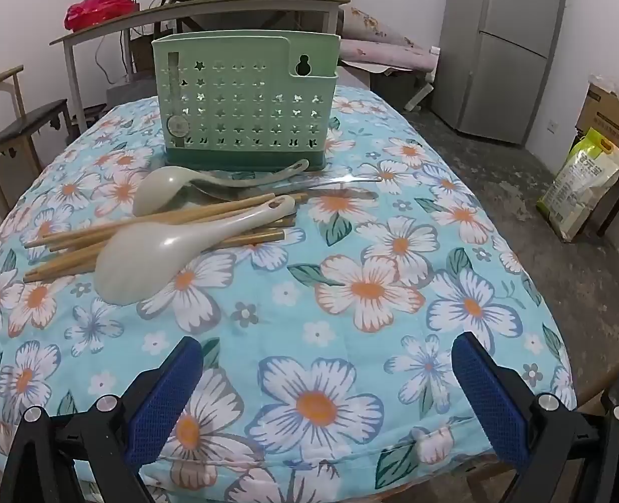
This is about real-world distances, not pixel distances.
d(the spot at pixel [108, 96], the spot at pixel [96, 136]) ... 40.6 inches
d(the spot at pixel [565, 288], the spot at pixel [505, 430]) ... 47.5 inches
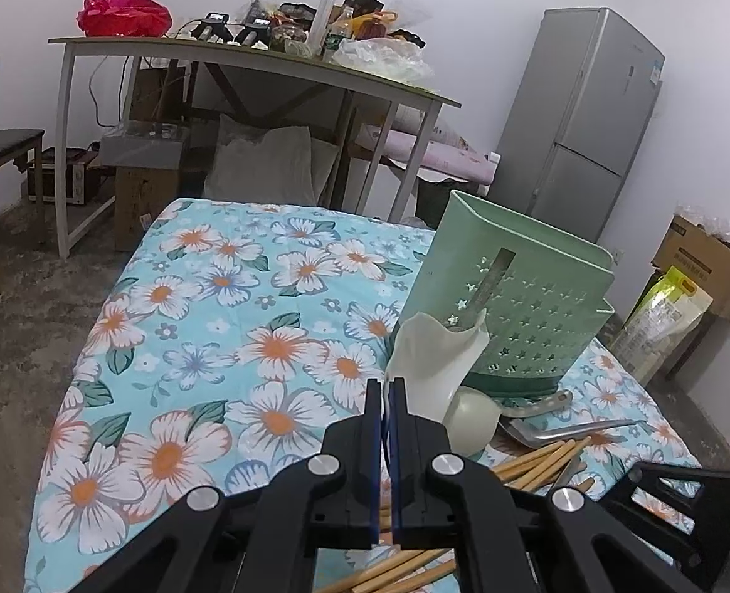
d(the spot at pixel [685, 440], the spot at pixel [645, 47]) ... 81.2 inches
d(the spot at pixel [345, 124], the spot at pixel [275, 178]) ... 20.0 inches
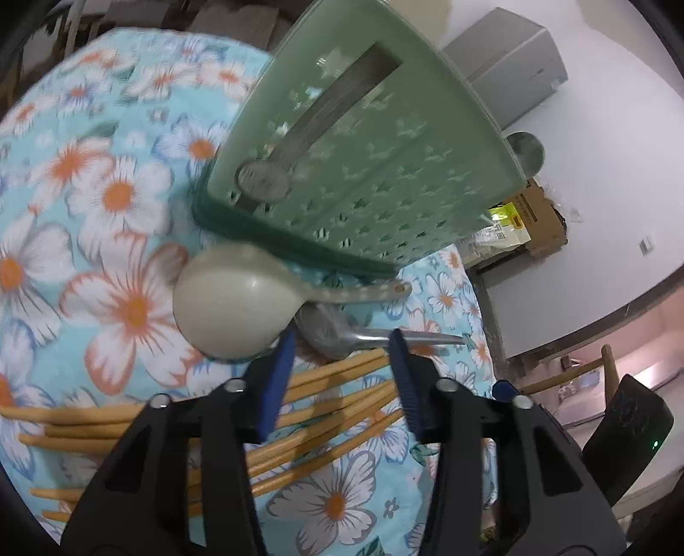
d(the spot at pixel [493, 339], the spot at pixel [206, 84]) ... 72.2 inches
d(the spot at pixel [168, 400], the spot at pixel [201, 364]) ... 1.5 inches
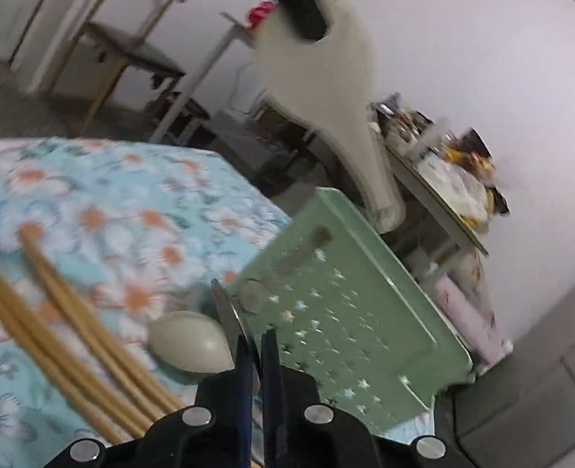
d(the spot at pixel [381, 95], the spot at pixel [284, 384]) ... 94.3 inches
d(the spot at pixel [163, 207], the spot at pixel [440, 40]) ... 94.8 inches
